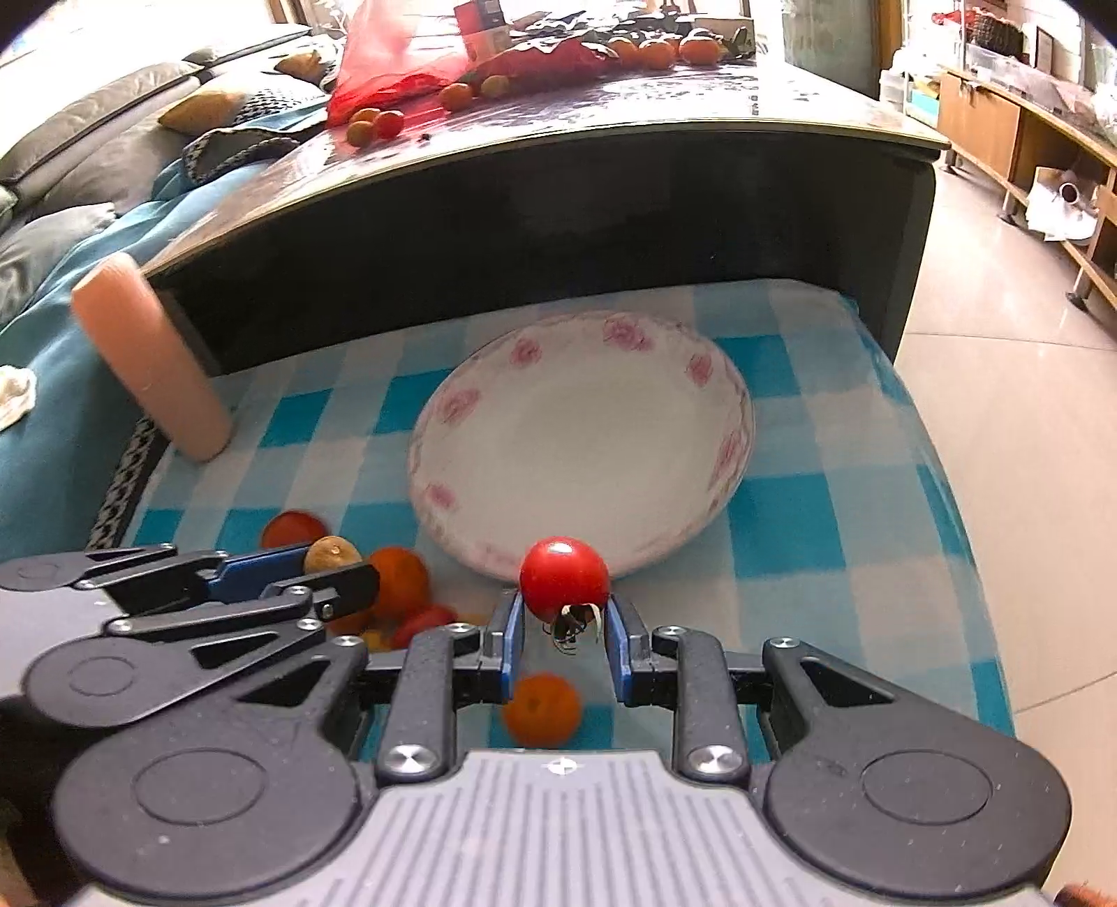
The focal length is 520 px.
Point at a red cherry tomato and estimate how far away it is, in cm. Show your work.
Pixel: (560, 571)
Edge pixels: (550, 538), (572, 604)
Span in the image = √((572 − 550)² + (604 − 538)²) = 70 px
Actual span ≈ 1.9 cm
Depth = focal length × actual span / span in the image = 520 × 1.9 / 70 = 14.1 cm
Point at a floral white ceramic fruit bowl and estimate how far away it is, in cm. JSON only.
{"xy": [607, 430], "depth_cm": 29.4}
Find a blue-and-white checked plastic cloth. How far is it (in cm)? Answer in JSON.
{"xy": [839, 546], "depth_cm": 22.9}
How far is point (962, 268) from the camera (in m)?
0.83
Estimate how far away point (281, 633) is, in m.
0.11
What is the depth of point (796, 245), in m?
0.32
